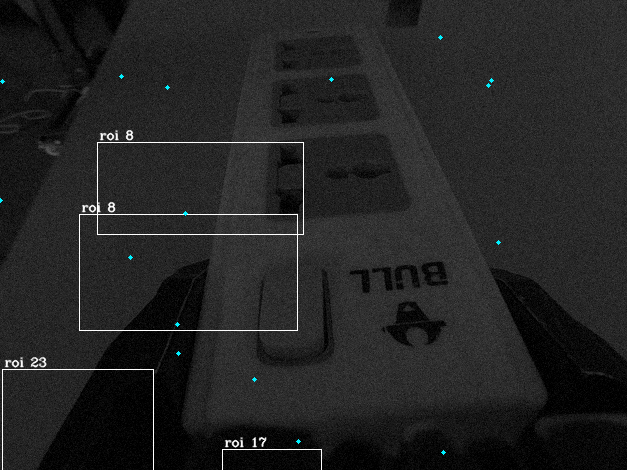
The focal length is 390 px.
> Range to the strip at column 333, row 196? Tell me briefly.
Approximately 9.2 centimetres.
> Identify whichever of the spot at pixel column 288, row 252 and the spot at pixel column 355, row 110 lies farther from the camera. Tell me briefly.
It would be the spot at pixel column 355, row 110.
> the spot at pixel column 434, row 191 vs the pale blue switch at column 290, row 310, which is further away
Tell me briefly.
The spot at pixel column 434, row 191 is more distant.
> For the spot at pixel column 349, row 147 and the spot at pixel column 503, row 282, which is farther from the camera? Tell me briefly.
The more distant is the spot at pixel column 349, row 147.
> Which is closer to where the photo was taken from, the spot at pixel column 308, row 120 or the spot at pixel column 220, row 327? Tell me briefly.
The spot at pixel column 220, row 327, by the look of it.
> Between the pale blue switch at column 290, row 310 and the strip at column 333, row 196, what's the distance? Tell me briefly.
Roughly 3.5 centimetres.
